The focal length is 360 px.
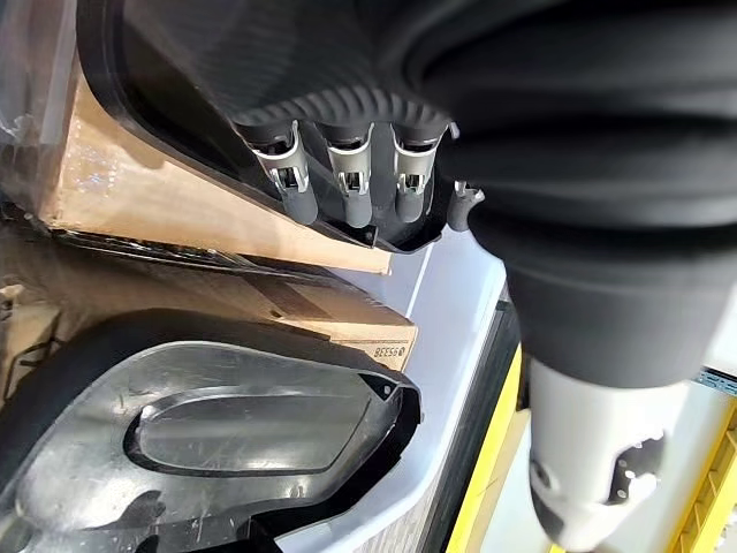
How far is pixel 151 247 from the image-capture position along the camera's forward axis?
232 millimetres

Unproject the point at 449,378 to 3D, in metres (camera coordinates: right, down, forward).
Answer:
(0.080, 0.089, 0.393)

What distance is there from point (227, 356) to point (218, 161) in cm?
10.8

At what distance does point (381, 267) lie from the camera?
0.391 metres

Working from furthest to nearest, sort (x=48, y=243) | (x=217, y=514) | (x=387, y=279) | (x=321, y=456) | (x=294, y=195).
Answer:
(x=387, y=279) → (x=321, y=456) → (x=217, y=514) → (x=48, y=243) → (x=294, y=195)

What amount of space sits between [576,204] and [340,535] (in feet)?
1.054

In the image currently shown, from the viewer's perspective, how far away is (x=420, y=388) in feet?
1.320

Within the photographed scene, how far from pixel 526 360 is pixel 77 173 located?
227 mm

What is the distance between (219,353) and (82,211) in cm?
10.2

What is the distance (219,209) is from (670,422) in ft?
0.819

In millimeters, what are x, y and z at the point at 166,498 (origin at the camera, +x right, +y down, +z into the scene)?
(-123, 117, 210)

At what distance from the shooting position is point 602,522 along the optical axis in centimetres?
6.8

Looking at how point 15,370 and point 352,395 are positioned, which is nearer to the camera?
point 15,370

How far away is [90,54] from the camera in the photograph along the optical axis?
0.153m

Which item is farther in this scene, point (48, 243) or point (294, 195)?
point (48, 243)

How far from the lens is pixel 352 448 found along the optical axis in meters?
0.331

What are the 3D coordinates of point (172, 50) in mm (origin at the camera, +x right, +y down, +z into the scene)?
(-43, -52, 75)

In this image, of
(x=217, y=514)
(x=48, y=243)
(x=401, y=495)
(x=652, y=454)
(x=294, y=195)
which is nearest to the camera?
(x=652, y=454)

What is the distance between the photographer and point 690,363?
0.178 feet

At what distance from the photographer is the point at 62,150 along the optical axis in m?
0.178

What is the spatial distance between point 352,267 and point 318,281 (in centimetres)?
3.7

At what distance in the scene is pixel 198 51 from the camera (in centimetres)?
7.4

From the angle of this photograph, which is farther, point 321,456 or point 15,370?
point 321,456
